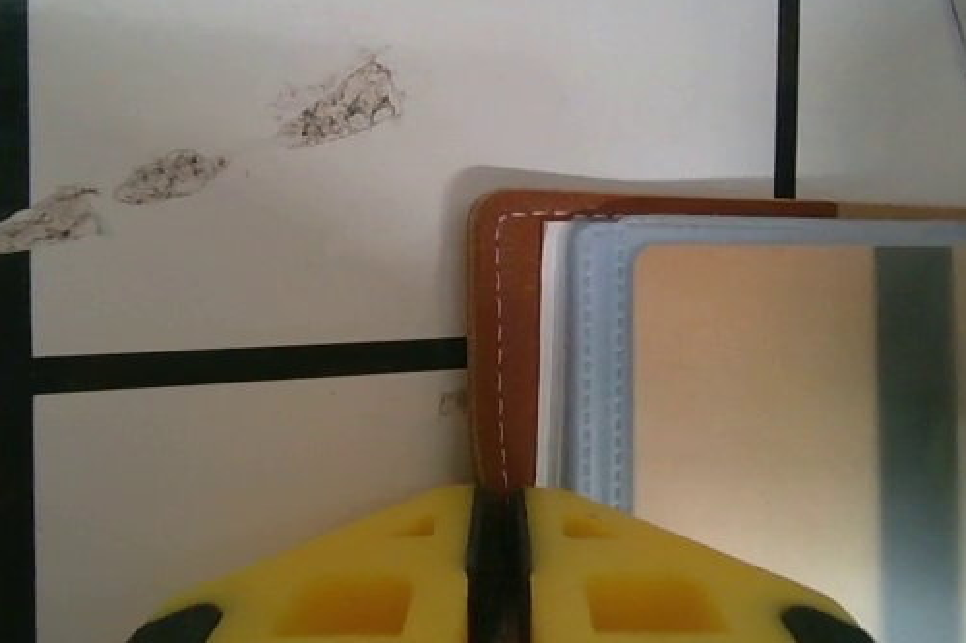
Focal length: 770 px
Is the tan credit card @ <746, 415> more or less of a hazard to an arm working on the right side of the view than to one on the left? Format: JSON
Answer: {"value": "more"}
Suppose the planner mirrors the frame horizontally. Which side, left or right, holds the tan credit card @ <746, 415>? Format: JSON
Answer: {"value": "left"}
